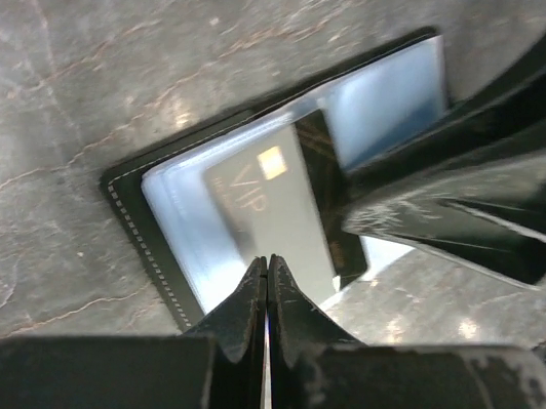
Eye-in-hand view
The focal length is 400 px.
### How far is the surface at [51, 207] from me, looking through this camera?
It's 0.130 metres away.

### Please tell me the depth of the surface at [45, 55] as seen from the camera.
Its depth is about 0.118 metres.

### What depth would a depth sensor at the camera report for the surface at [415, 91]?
Close to 0.180 metres.

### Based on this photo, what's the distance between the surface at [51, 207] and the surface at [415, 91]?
About 0.153 metres, straight-line.

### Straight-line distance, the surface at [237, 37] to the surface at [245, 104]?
Straight line: 0.023 metres.

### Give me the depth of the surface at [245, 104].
Depth: 0.152 metres.

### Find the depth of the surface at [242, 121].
It's 0.147 metres away.

